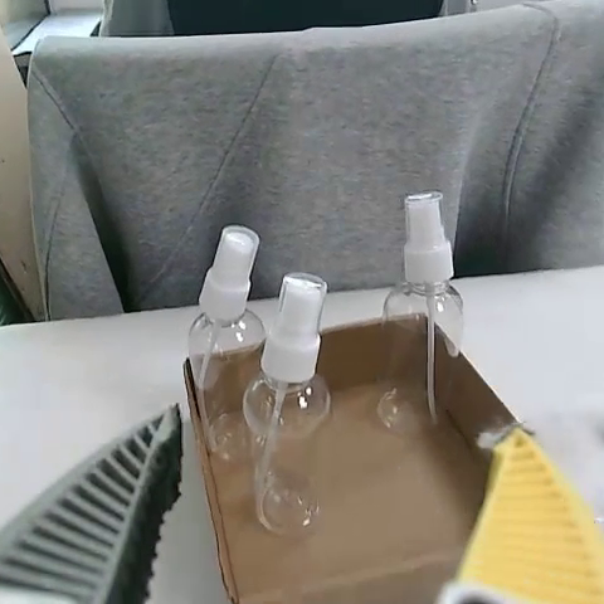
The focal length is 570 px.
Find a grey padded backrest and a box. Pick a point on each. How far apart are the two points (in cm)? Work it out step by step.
Grey padded backrest: at (322, 140), depth ≈ 42.4 cm
Box: at (359, 503), depth ≈ 32.1 cm
Difference in the image plane ≈ 23.5 cm
Depth difference = 42.4 - 32.1 = 10.3 cm
Straight-line distance = √(difference in the image plane² + depth difference²) = √(23.5² + 10.3²) = 25.7 cm
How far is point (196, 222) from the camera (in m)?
0.478
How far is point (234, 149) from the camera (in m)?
0.431
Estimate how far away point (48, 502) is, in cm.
9.0
